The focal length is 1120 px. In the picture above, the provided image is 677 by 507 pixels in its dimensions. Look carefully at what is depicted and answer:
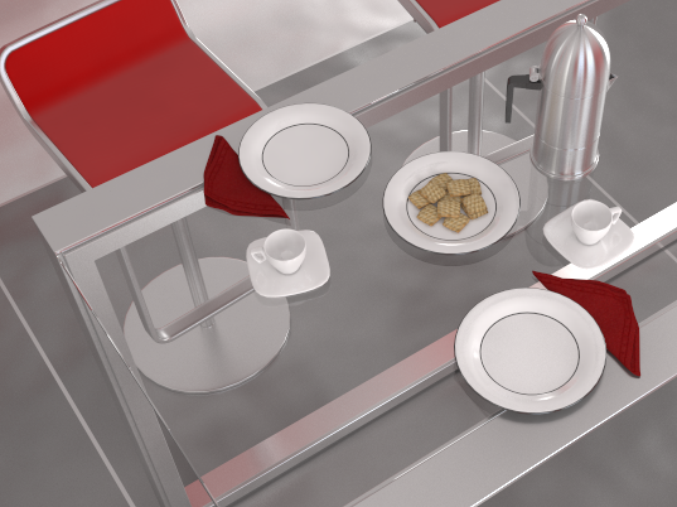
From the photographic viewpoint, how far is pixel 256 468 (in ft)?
4.89

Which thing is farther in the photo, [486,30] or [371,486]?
[486,30]

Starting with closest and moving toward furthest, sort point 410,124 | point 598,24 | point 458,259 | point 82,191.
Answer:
point 458,259, point 410,124, point 598,24, point 82,191

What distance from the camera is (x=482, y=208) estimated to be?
1.74m

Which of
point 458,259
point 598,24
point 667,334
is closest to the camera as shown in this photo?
point 667,334

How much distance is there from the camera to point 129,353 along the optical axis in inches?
64.0

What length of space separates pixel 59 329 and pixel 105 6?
0.92 meters

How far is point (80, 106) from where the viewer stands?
2.34 m

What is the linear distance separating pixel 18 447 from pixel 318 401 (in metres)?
1.39

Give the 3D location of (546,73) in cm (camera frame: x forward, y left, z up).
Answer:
(165, -31, 27)

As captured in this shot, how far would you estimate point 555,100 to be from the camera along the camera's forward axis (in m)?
1.66

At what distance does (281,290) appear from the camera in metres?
1.66

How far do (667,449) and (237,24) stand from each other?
76.1 inches

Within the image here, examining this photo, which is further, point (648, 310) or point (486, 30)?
point (486, 30)

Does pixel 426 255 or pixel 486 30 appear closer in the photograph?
pixel 426 255

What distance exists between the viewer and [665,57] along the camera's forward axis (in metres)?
1.95

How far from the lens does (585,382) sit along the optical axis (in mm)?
1521

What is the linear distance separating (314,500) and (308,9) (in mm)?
2462

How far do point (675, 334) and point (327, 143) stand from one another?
25.6 inches

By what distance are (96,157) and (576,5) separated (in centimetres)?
97

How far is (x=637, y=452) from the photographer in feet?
8.41

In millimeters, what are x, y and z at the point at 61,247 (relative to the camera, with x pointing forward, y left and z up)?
(1761, 423, 8)

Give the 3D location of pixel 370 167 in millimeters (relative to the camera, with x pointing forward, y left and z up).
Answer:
(1825, -52, 140)
